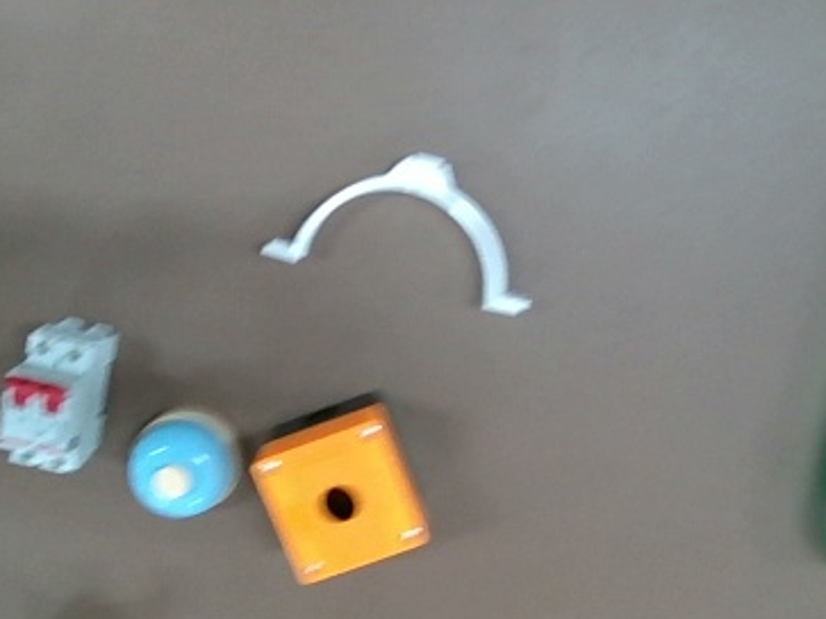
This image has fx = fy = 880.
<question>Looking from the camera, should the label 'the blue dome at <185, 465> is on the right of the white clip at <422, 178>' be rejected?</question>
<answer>yes</answer>
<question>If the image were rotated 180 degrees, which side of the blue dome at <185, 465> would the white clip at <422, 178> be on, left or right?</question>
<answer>left</answer>
